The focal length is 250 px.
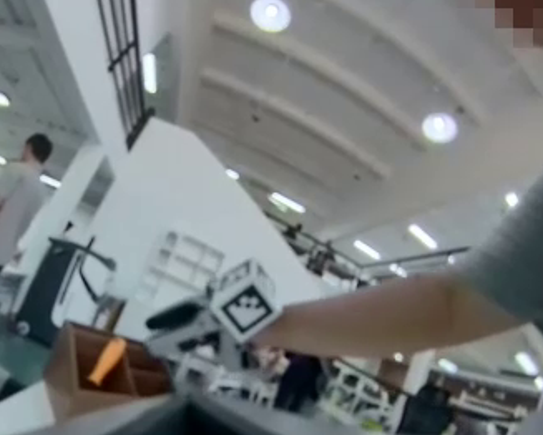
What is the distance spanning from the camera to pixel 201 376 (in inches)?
113.92

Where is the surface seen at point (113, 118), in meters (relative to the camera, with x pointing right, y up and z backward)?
(-1.822, 1.325, -2.659)

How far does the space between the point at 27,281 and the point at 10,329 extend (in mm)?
669

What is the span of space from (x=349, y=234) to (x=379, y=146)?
9.172 feet

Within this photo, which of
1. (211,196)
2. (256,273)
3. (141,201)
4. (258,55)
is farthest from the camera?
(258,55)

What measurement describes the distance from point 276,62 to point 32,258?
5903 mm

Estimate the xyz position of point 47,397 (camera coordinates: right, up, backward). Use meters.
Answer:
(-0.313, -0.260, -0.202)

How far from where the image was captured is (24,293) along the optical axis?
1.734m

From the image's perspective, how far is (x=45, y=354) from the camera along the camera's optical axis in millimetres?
1314

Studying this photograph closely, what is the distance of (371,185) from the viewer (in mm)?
7678

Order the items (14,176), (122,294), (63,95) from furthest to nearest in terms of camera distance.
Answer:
(122,294) > (63,95) > (14,176)

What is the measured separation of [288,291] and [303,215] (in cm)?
601.0

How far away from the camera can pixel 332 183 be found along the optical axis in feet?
26.755

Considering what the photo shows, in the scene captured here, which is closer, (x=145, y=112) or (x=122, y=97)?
(x=122, y=97)

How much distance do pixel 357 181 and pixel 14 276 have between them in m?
8.136

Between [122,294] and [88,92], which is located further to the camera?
[122,294]

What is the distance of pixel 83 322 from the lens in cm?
175.7

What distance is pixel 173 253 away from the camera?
10.957 feet

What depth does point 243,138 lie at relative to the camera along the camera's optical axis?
7.591 m

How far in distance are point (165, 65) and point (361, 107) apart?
14.377ft

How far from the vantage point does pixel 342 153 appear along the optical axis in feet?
23.091

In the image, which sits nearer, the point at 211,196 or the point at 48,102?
the point at 48,102

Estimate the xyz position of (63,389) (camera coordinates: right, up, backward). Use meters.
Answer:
(-0.256, -0.219, -0.195)
